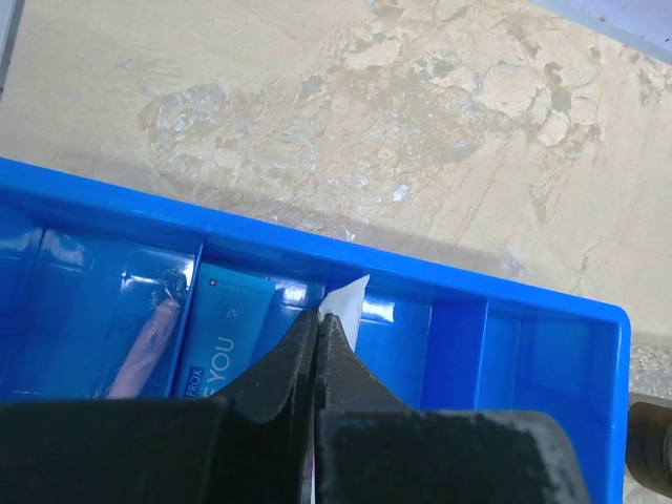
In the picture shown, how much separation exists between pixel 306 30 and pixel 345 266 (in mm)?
190

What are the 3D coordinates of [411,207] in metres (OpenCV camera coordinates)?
(0.050, -0.035, 0.303)

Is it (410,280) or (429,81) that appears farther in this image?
(429,81)

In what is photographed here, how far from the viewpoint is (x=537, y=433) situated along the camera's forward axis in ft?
0.106

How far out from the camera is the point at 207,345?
0.222m

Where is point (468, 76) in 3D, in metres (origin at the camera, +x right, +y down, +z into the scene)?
(0.104, -0.148, 0.335)

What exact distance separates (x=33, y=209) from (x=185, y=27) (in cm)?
15.3

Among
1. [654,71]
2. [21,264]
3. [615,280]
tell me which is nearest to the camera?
[21,264]

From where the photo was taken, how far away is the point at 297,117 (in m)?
0.280

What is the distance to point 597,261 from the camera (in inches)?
14.33

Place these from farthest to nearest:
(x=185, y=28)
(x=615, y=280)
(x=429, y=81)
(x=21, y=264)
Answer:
(x=615, y=280), (x=429, y=81), (x=185, y=28), (x=21, y=264)

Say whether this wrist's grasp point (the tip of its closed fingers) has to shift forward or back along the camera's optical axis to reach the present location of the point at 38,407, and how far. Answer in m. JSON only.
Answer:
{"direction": "back", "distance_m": 0.115}

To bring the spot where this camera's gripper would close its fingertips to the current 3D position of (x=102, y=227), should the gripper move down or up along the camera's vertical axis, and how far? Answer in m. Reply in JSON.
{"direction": "up", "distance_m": 0.039}

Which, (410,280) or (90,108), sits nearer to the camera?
(410,280)

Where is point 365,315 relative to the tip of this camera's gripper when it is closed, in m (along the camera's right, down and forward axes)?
(0.024, 0.016, 0.128)

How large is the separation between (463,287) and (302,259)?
84 millimetres

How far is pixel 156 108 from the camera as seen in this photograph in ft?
0.816

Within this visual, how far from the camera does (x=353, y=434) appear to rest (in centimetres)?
3.2

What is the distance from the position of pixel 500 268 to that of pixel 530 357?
7.1cm

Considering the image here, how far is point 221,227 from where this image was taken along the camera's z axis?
0.568ft

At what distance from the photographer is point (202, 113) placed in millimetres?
258

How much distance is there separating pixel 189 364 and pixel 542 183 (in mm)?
311

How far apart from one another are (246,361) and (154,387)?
52 millimetres

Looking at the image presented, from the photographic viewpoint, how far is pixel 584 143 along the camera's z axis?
374 millimetres

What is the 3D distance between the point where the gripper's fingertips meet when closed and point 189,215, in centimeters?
7.2

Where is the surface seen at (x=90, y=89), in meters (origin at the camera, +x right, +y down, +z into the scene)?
(-0.148, -0.097, 0.237)
